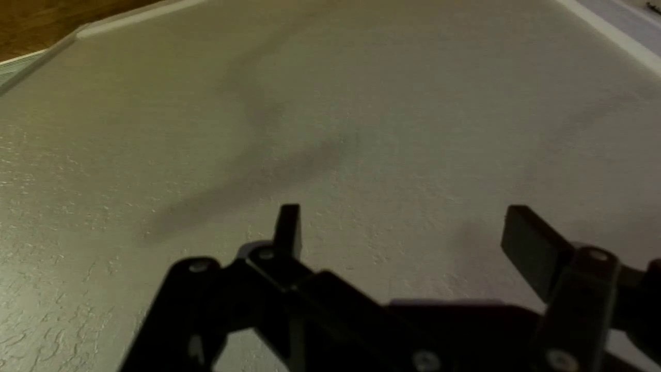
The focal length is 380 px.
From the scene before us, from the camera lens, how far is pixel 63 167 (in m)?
0.582

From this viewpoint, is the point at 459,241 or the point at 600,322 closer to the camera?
the point at 600,322

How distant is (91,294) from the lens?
36.2 centimetres

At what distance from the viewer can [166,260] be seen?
37.0 centimetres

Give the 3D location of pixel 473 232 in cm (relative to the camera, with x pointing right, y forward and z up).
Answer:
(11.2, 30.2, -3.6)

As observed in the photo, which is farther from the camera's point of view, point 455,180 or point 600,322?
point 455,180

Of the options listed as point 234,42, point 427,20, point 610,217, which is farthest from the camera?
point 234,42

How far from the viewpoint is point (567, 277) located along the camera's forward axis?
9.8cm

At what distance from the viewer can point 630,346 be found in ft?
0.713

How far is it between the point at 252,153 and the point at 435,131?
0.721ft

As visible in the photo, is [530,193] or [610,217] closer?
[610,217]

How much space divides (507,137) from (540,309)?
0.185 metres

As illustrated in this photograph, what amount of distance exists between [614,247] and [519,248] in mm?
172

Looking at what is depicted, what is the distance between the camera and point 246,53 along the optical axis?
2.458ft

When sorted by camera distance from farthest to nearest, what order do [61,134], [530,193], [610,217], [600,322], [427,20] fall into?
[61,134]
[427,20]
[530,193]
[610,217]
[600,322]

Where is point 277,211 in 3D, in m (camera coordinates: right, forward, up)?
(-0.055, 0.380, -0.024)

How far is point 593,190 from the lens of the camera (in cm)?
30.3

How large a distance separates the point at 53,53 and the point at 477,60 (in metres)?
1.345

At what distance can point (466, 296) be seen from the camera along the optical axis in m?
0.264

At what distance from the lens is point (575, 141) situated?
1.139 ft

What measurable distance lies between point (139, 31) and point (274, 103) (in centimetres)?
84.3

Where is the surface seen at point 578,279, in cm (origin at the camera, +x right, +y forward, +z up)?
(6.2, 9.6, -2.4)

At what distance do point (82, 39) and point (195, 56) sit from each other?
75.4 centimetres
